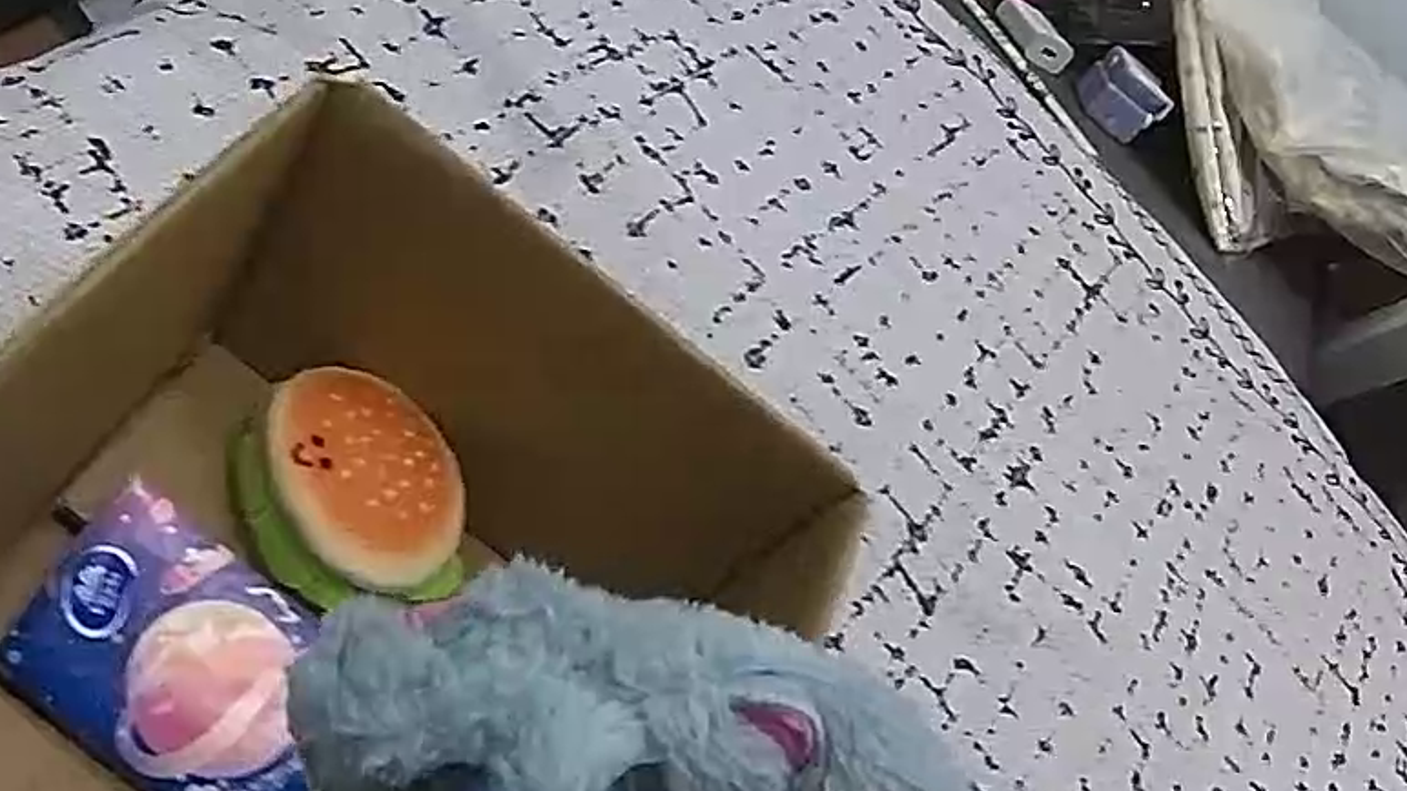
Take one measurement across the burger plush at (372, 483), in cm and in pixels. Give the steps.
True size ≈ 5.3 cm
Endpoints: (236, 491), (462, 478)
Apparent size = √((462 - 236)² + (491 - 478)²) = 226 px
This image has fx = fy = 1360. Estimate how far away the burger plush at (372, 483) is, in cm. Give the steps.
Depth = focal length × true size / apparent size = 1360 × 5.3 / 226 = 31.9 cm
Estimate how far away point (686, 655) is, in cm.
16.0
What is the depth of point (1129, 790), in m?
0.429
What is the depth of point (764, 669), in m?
0.162
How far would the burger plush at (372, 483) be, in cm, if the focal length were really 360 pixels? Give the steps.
Depth = focal length × true size / apparent size = 360 × 5.3 / 226 = 8.4 cm
